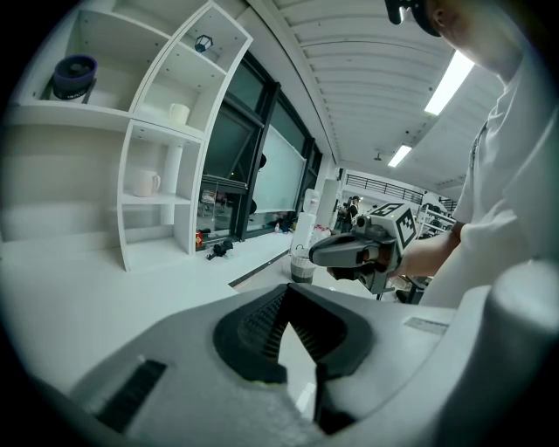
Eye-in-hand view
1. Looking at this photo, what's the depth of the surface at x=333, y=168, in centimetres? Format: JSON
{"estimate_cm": 422.9}
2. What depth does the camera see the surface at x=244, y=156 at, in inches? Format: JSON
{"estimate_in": 58.3}
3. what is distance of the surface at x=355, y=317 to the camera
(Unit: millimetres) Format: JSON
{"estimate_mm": 51}
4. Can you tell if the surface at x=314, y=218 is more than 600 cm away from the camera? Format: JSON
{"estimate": false}
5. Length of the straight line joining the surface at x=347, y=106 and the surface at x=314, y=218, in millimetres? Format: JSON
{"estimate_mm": 2146}
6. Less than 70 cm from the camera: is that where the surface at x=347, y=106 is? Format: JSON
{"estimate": false}
